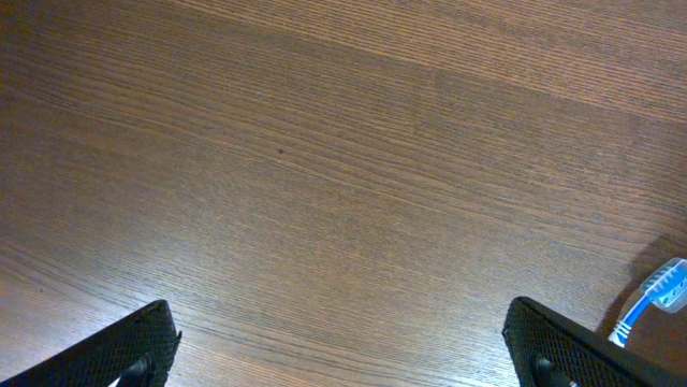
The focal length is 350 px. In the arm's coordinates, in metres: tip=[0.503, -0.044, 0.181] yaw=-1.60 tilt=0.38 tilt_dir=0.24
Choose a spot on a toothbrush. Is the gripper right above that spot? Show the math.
Toothbrush: at (663, 286)
Where the gripper would land: (368, 215)
Offset right in the image: about 0.215 m
Offset up in the image: about -0.044 m
Image right, in the arm's axes = (cos(yaw), sin(yaw)) = (cos(-1.60), sin(-1.60)) = (-0.029, -1.000)
Image up, in the arm's axes = (-sin(yaw), cos(yaw)) = (1.000, -0.029)
Move = offset right * image right + offset up * image up = 0.215 * (-0.029, -1.000) + (-0.044) * (1.000, -0.029) = (-0.050, -0.214) m
New position = tip + move = (0.503, -0.044) + (-0.050, -0.214) = (0.453, -0.258) m
Length of the move = sqrt((-0.050)^2 + (-0.214)^2) = 0.220 m
Lined up (within 0.02 m)? 0.220 >= 0.02, so no
